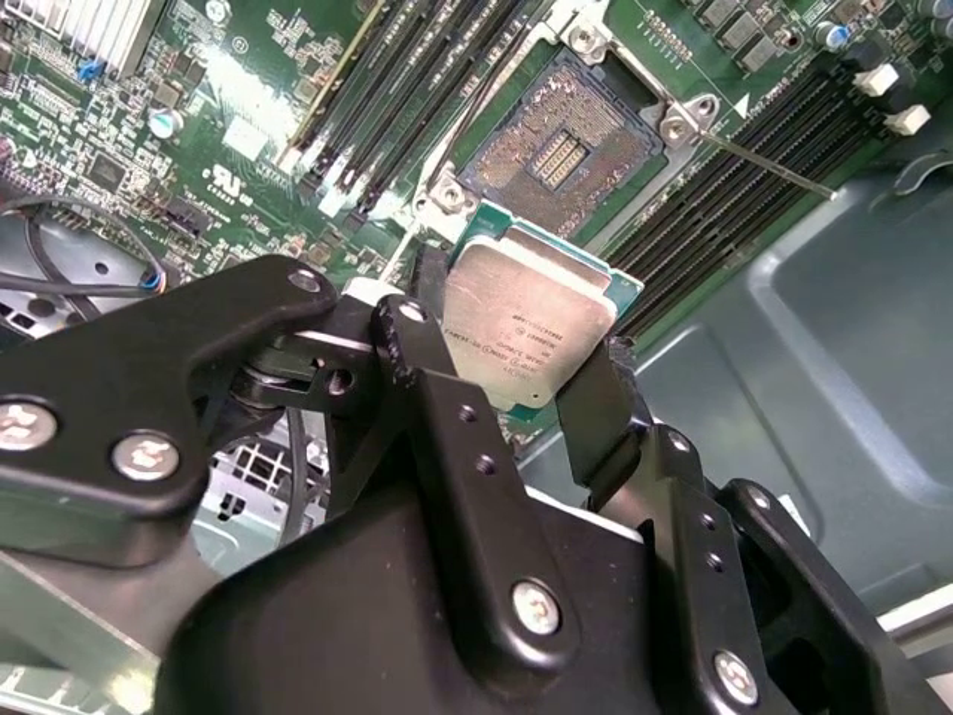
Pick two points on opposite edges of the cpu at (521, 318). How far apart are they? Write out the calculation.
Real size: about 4.2 cm
Edges: (447, 277), (589, 356)
Size in pixels = sqrt((589 - 447)^2 + (356 - 277)^2) = 162 px
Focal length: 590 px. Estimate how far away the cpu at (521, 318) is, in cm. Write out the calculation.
Depth = focal length * real size / size in pixels = 590 * 4.2 / 162 = 15.3 cm
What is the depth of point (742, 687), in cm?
6.7
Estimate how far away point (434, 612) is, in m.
0.064
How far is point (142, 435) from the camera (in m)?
0.063
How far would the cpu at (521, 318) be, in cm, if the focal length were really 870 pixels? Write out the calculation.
Depth = focal length * real size / size in pixels = 870 * 4.2 / 162 = 22.6 cm
